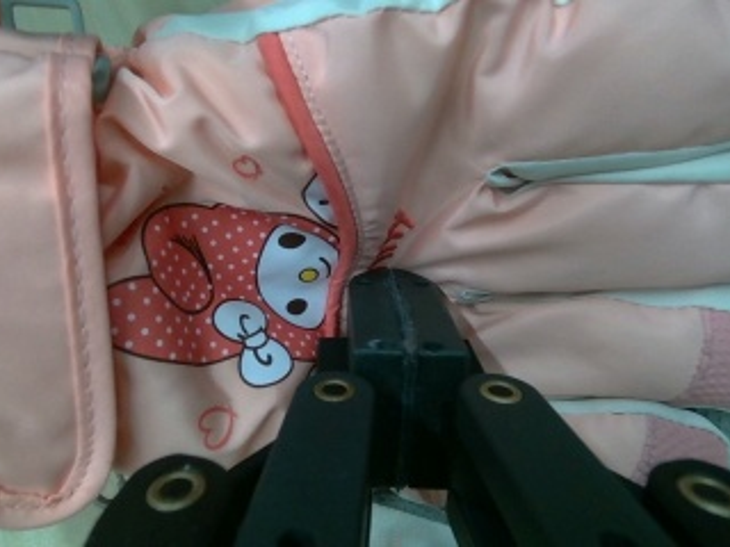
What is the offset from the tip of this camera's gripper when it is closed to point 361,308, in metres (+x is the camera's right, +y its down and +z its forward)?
(-0.003, 0.000, -0.022)

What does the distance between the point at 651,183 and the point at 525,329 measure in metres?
0.039

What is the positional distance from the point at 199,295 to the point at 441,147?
0.190ft

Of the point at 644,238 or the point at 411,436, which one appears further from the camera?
the point at 644,238

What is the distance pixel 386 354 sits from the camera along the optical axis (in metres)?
0.077

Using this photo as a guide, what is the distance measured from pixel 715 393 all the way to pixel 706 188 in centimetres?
4.5

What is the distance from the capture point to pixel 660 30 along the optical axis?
0.287 ft

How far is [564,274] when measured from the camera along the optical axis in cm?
11.1

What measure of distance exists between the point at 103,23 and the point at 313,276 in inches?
6.60

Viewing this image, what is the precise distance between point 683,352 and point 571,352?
0.022m

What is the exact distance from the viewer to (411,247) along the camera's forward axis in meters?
0.114

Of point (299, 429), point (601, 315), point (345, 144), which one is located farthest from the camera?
point (601, 315)

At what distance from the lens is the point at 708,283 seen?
0.375 feet

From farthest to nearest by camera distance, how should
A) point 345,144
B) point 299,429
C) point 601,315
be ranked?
point 601,315 > point 345,144 > point 299,429

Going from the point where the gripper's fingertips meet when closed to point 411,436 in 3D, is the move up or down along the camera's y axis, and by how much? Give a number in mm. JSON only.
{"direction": "down", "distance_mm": 20}

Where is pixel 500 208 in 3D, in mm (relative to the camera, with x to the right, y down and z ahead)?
(28, -13, 105)

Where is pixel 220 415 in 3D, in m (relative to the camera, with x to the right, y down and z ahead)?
(-0.031, 0.030, 0.103)

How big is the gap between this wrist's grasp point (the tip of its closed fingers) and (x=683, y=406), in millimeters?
76

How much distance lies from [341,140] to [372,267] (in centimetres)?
3.7

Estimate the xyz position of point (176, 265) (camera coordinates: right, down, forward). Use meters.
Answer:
(-0.038, -0.002, 0.098)

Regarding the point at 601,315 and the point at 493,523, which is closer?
the point at 493,523

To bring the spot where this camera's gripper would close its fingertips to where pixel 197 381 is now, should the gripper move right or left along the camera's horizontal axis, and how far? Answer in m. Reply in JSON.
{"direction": "left", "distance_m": 0.037}

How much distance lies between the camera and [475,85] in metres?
0.091

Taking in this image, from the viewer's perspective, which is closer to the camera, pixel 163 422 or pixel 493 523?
pixel 493 523

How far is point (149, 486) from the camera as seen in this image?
55mm

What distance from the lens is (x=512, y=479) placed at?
0.054 meters

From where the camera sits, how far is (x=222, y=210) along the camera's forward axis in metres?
0.100
